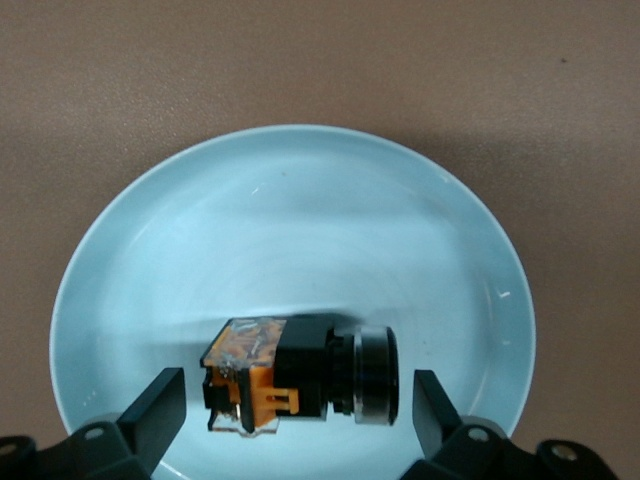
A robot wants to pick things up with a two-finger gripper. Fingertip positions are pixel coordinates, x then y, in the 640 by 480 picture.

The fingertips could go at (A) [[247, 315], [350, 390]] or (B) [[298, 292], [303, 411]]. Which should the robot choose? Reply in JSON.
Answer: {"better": "B", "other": "too_narrow"}

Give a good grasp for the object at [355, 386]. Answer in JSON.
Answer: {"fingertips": [[193, 368], [411, 327]]}

